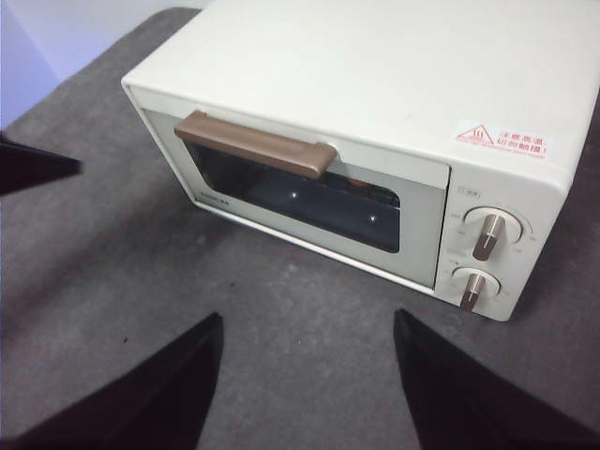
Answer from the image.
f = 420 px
Q: What's the distance from my viewpoint to the surface at column 540, row 58 (meters)? Just the number.
A: 0.300
Q: At what distance from the camera does the surface at column 85, row 133 appear (meters)? Just the number.
A: 0.672
Q: Locate an oven and estimate the distance from the camera (meters). If something is missing from the image, reply missing.
A: column 375, row 123, 0.285 m
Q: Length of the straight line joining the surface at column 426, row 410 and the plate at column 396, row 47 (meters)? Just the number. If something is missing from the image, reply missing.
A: missing
